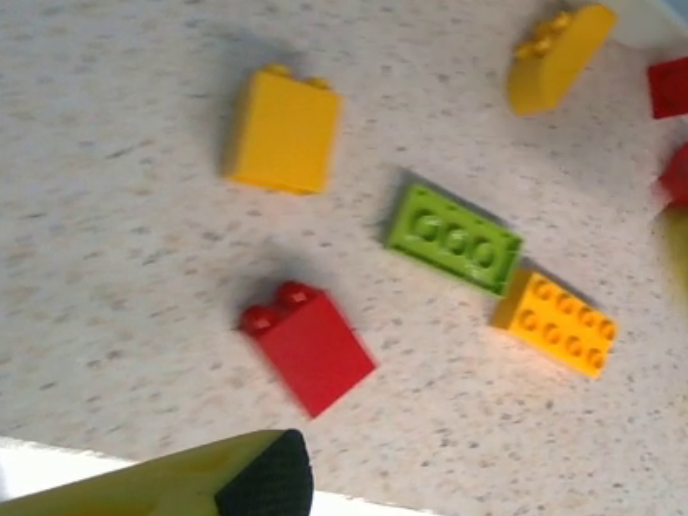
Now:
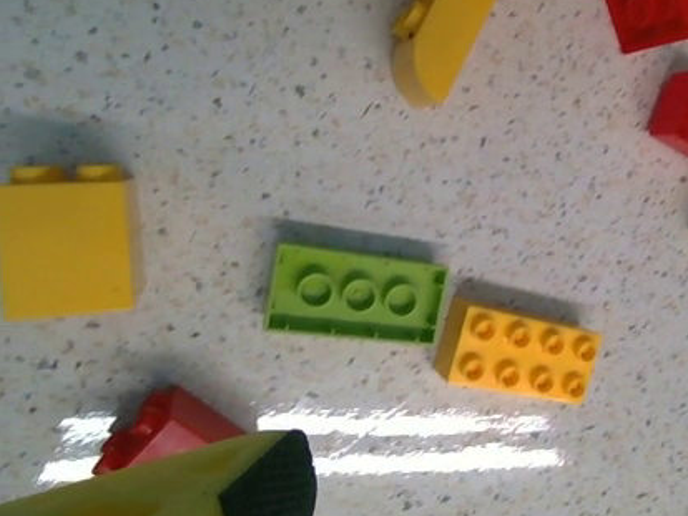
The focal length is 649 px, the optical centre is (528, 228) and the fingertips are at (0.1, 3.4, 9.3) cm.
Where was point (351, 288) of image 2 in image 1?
[451, 235]
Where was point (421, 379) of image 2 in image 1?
[476, 331]
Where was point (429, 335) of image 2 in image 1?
[498, 289]
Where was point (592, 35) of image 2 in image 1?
[635, 99]
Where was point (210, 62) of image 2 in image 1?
[388, 38]
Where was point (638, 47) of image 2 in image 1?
[668, 114]
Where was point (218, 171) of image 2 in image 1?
[373, 120]
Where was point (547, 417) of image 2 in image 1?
[560, 393]
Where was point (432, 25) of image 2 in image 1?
[558, 53]
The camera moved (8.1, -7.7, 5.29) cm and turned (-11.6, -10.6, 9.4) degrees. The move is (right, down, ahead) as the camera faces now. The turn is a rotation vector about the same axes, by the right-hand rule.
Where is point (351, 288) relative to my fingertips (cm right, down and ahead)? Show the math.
Match in image 1: (451, 235)
Lens distortion: small
With the camera's turn undone = (451, 235) rotated by (11.6, 10.6, -9.4) degrees = (562, 105)
Disparity in x = 562 - 351 = 211 px
Pixels from centre = 562 - 528 = 34 px
Depth = (focal length × move right - pixels from centre × move ahead) / disparity = (649 × 8.1 - 34 × 5.29) / 211 = (5256.9 - 179.86) / 211 = 5077.04 / 211 = 24.1 cm
Right of the camera = (x - centre x) × depth / focal length = (351 - 528) × 24.1 / 649 = -6.6 cm
Down from the camera = (y - centre y) × depth / focal length = (288 - 228) × 24.1 / 649 = 2.2 cm
From the fingertips = (right, down, depth) - fingertips = (-6.6, 2.2, 24.1) - (0.1, 3.4, 9.3) = (-6.7, -1.2, 14.8) cm
Would the fingertips close on that exact spot? no
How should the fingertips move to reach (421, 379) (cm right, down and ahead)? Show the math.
Match in image 1: (476, 331)
Lens distortion: small
With the camera's turn undone = (476, 331) rotated by (11.6, 10.6, -9.4) degrees = (603, 196)
Disparity in y = 196 - 379 = -183 px
Pixels from centre = 196 - 228 = -32 px
Depth = (focal length × move down - pixels from centre × move ahead) / disparity = (649 × (-7.7) - (-32) × 5.29) / (-183) = (-4997.3 - (-169.28)) / (-183) = -4828.02 / (-183) = 26.4 cm
Right of the camera = (x - centre x) × depth / focal length = (421 - 528) × 26.4 / 649 = -4.4 cm
Down from the camera = (y - centre y) × depth / focal length = (379 - 228) × 26.4 / 649 = 6.1 cm
From the fingertips = (right, down, depth) - fingertips = (-4.4, 6.1, 26.4) - (0.1, 3.4, 9.3) = (-4.5, 2.7, 17.1) cm
Would the fingertips close on that exact spot? no
